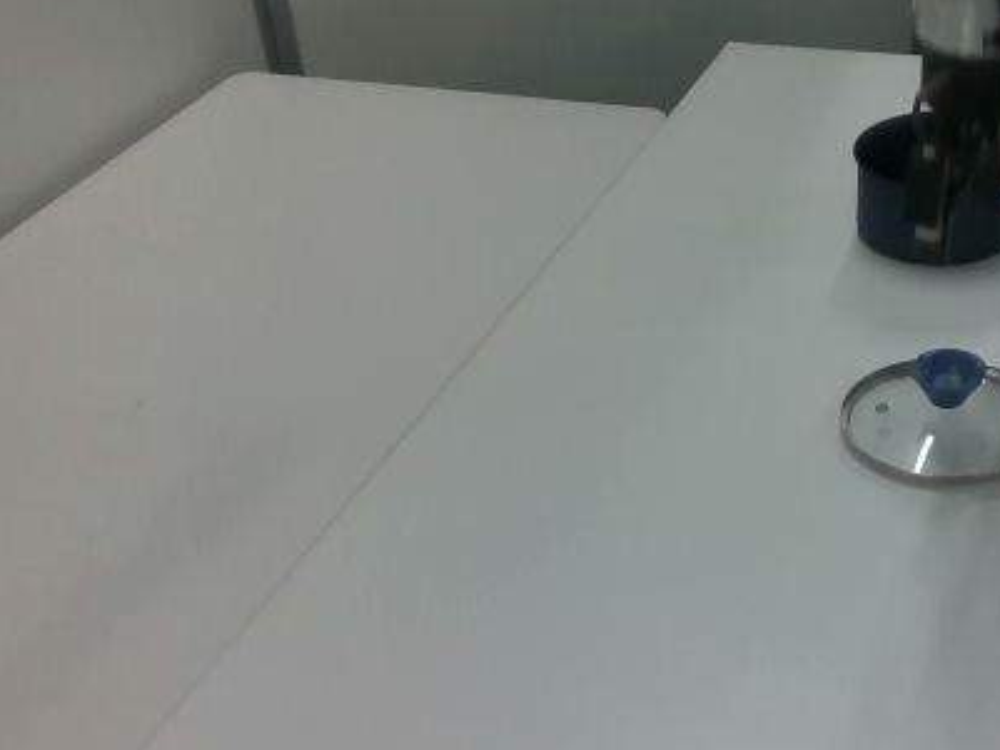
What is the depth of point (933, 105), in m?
1.059
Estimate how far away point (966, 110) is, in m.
1.045
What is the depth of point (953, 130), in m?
1.060
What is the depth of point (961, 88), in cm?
103.6
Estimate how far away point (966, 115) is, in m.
1.048
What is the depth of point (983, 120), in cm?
104.9
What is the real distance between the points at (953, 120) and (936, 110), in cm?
1.5
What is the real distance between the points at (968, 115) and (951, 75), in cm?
3.0
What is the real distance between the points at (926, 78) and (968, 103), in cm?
3.6
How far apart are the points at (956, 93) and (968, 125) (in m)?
0.026
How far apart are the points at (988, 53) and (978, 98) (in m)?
0.038
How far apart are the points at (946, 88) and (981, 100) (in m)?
0.025
